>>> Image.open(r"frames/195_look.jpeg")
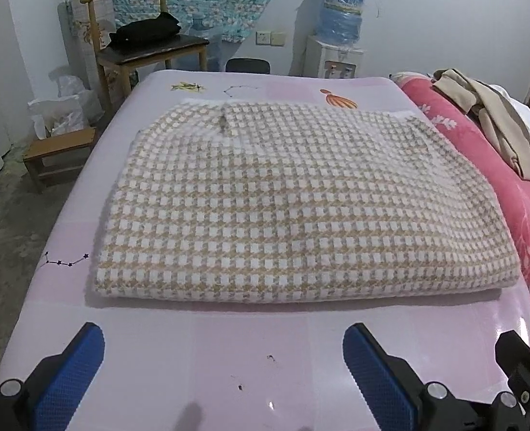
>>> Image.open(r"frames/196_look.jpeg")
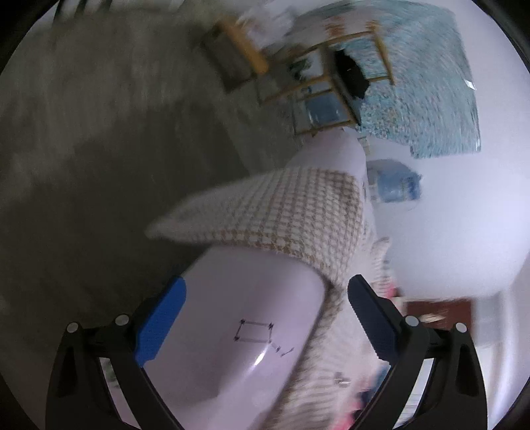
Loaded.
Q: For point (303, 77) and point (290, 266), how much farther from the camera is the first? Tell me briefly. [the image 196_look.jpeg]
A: With point (290, 266) set to zero depth, point (303, 77) sits at 1.074m.
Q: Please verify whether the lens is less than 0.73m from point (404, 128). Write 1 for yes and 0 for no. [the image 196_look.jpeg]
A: 0
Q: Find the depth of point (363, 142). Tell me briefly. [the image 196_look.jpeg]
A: Looking through the camera, point (363, 142) is about 1.482m away.
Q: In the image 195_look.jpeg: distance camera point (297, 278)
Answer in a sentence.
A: Relative to the camera, point (297, 278) sits at a depth of 0.238m.
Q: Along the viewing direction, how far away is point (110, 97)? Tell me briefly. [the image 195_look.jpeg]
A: The camera sees point (110, 97) at a depth of 1.349m.
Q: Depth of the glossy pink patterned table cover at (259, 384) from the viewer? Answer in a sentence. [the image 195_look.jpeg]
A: The camera's distance to the glossy pink patterned table cover at (259, 384) comes out to 0.203m.
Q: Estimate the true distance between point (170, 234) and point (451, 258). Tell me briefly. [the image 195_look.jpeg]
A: As the crow flies, point (170, 234) to point (451, 258) is 0.275m.
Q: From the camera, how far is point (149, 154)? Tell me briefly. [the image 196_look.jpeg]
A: By my estimate, point (149, 154) is 0.512m from the camera.
